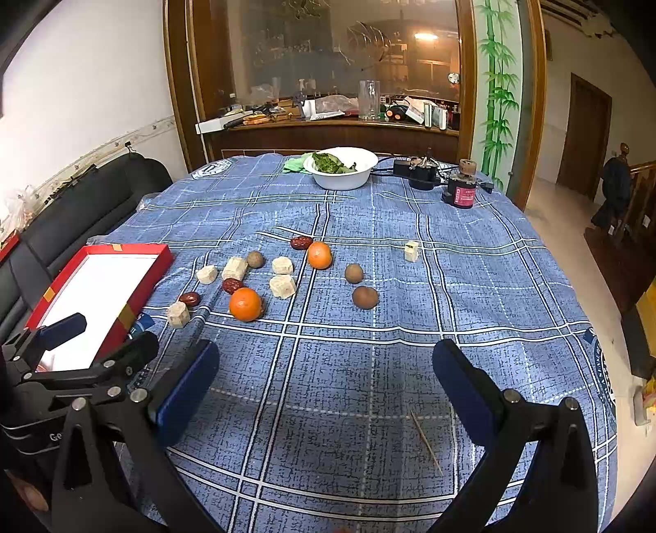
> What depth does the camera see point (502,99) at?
approximately 539 millimeters
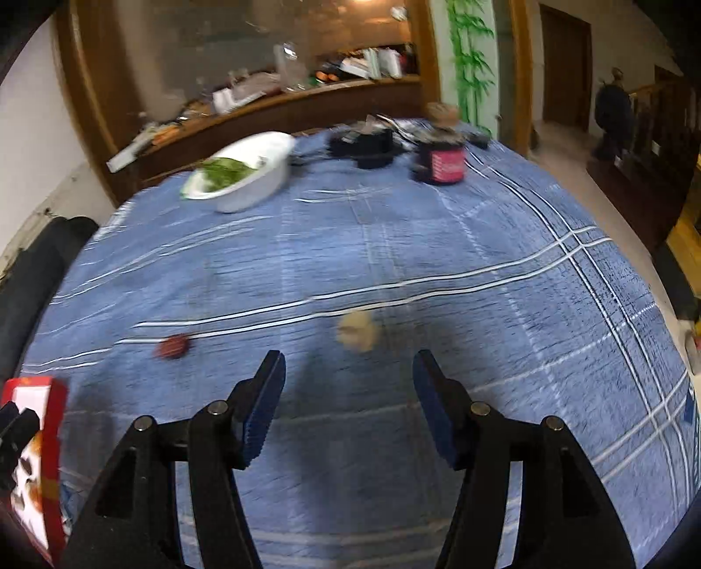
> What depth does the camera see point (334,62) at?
approximately 505 millimeters
